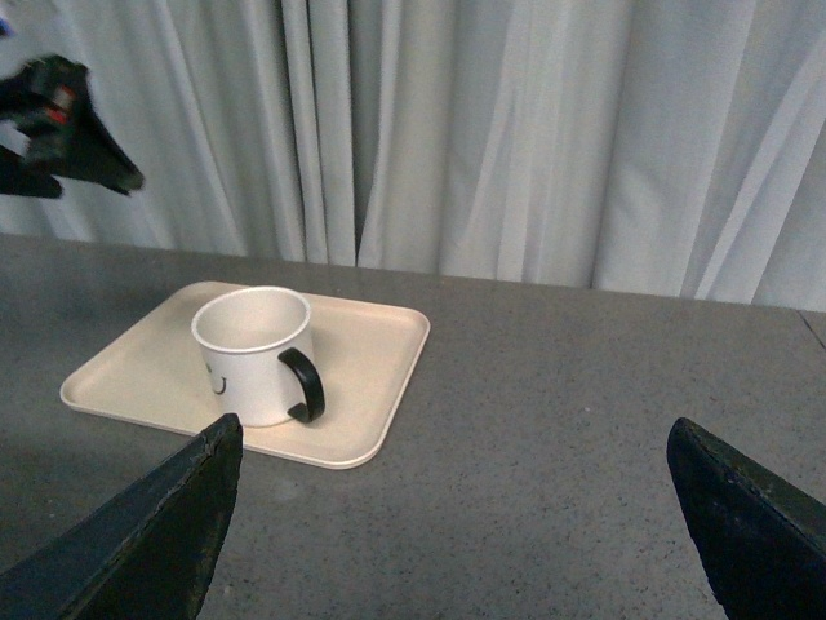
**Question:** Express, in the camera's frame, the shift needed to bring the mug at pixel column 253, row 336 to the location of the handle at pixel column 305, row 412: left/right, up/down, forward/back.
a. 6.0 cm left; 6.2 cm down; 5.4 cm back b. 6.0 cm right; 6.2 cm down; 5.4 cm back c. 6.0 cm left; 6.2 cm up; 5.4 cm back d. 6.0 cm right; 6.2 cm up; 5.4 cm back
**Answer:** b

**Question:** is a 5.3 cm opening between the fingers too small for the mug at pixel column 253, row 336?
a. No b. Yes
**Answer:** b

